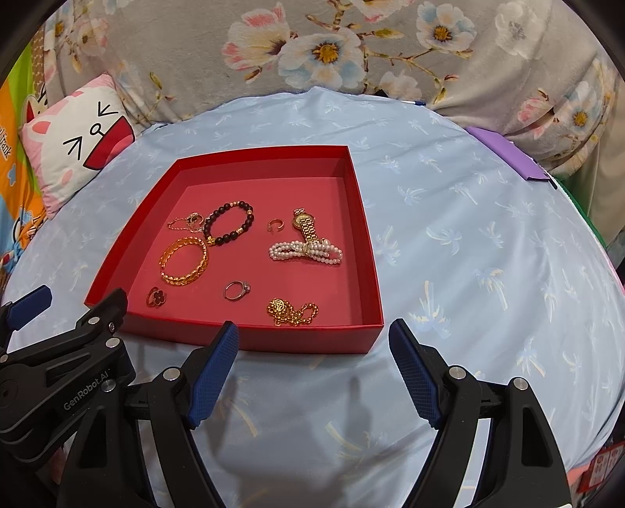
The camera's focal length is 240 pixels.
How far back from the lens is the spot at pixel (214,365)? Use a full sentence.
Answer:
Relative to the camera, the spot at pixel (214,365) sits at a depth of 83 mm.
The spot at pixel (200,234) is how far from the camera? Use a full sentence.
Answer:
In camera coordinates, the spot at pixel (200,234) has a depth of 255 mm.
Give the depth of the spot at pixel (447,258) relative to the camera. Use a full sentence.
Answer:
Measured from the camera, the spot at pixel (447,258) is 228 mm away.
Please tell me whether the spot at pixel (230,421) or the spot at pixel (196,304) is farther from the camera. Use a full sentence.
Answer:
Of the two, the spot at pixel (230,421) and the spot at pixel (196,304), the farther is the spot at pixel (196,304).
From the camera, how far is the spot at pixel (437,306)? Use a full sentence.
Answer:
The spot at pixel (437,306) lies at roughly 194 mm from the camera.
